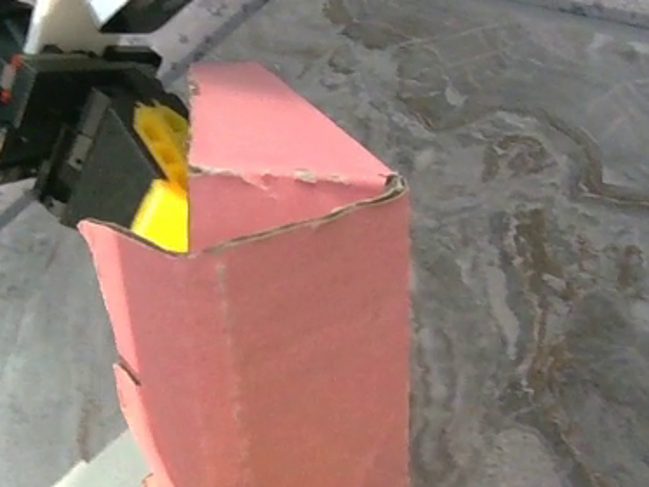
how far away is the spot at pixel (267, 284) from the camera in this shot Looking through the camera, the spot at pixel (267, 284) is about 7.4 centimetres away.
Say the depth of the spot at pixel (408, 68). Looking through the camera, the spot at pixel (408, 68) is about 62.7 centimetres away.
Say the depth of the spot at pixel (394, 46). Looking through the camera, the spot at pixel (394, 46) is about 65.8 centimetres away.
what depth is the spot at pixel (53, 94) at The estimated depth of the spot at pixel (53, 94) from the camera is 25.9 centimetres.
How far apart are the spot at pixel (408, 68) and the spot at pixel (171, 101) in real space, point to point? The distance separating the spot at pixel (408, 68) and the spot at pixel (171, 101) is roughly 37.0 centimetres.
